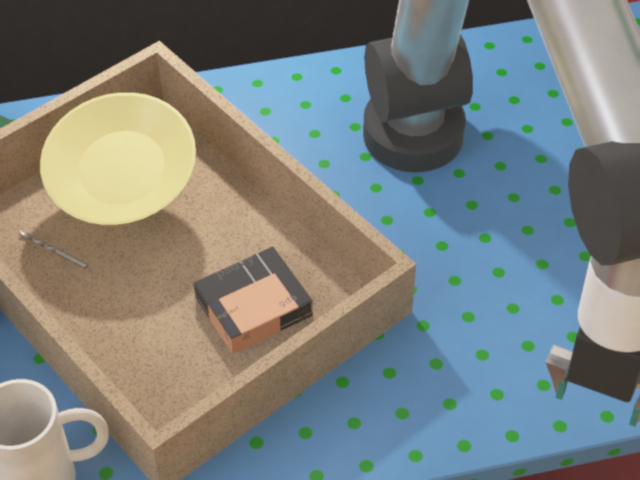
[request] Compared to the mug seen at (48, 449), how much farther from the lens is the spot at (58, 78), in m? Round it.
[reply] 0.6
[request] Could you estimate how far the plate seen at (117, 158) is from the camera, in m? Round it.
[reply] 1.3
[request] Guess how far the box seen at (253, 299) is from the lens. I need it in m. Round it.
[reply] 1.3
